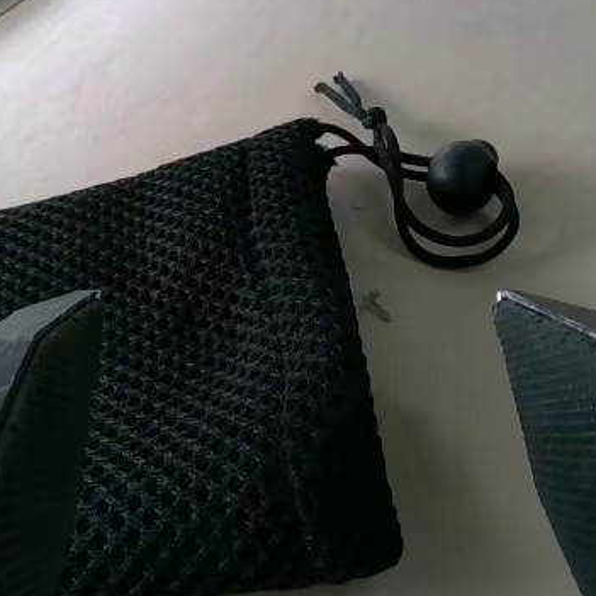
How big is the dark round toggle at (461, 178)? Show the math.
Physical size: about 1.7 cm
Endpoints: (459, 215), (464, 142)
Size in pixels = sqrt((464 - 459)^2 + (215 - 142)^2) = 73 px
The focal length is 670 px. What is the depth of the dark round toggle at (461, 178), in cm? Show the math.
Distance = focal length * physical size / size in pixels = 670 * 1.7 / 73 = 15.6 cm
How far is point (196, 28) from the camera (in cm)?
24.9
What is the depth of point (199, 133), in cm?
20.2
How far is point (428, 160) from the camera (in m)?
0.167
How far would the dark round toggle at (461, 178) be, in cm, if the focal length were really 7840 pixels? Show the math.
Distance = focal length * physical size / size in pixels = 7840 * 1.7 / 73 = 182.6 cm
